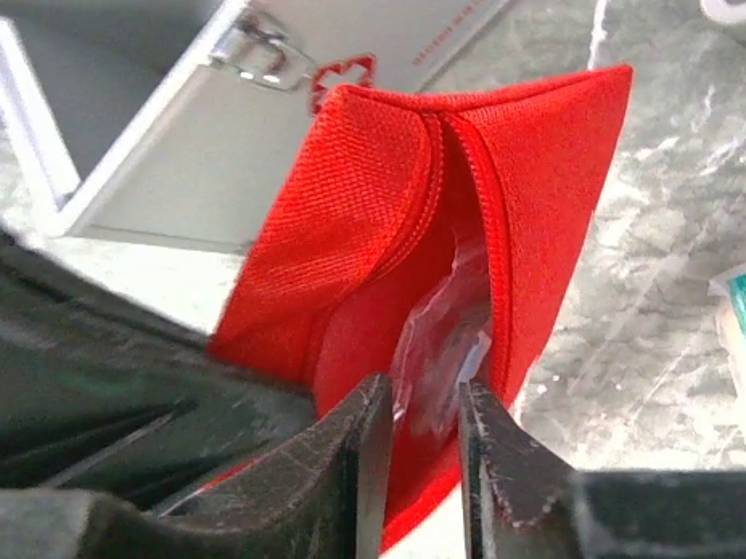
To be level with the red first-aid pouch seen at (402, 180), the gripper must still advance 26 mm.
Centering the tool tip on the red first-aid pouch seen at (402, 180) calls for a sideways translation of 7 mm left.
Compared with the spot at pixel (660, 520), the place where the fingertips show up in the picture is higher.
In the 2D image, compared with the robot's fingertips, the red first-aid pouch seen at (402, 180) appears higher.
